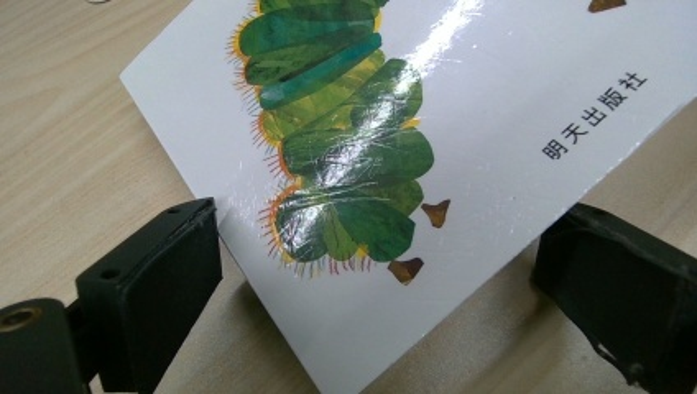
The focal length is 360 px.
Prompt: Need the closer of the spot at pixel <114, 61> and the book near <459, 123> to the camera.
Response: The book near <459, 123>.

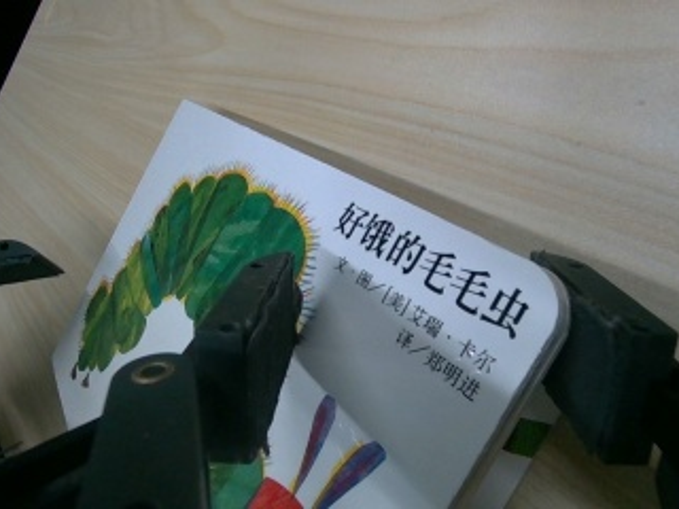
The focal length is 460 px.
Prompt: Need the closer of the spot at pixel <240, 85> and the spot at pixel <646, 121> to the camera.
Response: The spot at pixel <646, 121>.

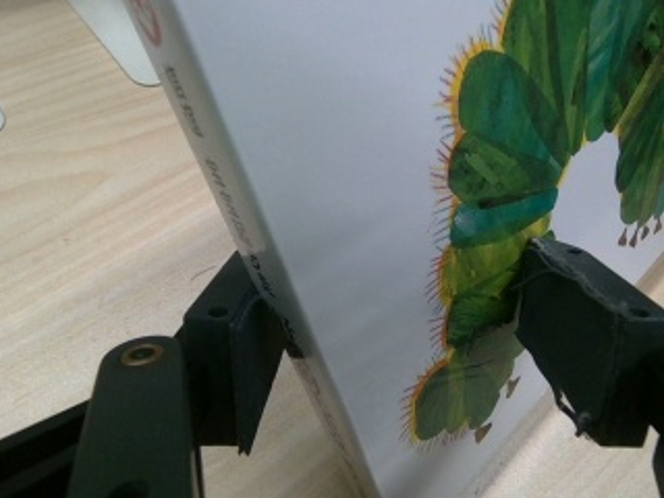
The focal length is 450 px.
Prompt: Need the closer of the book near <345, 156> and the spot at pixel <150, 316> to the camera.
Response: The book near <345, 156>.

